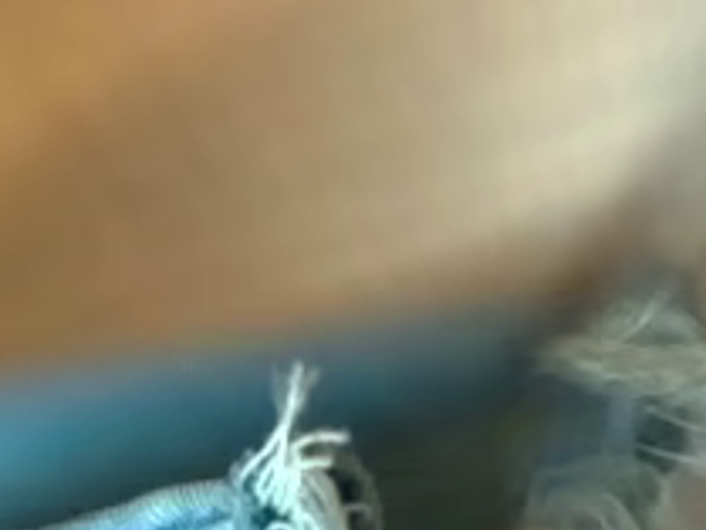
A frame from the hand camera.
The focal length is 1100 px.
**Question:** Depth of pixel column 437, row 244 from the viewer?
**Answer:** 15.8 cm

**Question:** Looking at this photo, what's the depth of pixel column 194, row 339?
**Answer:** 17.6 cm

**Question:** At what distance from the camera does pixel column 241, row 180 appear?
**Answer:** 16.7 cm

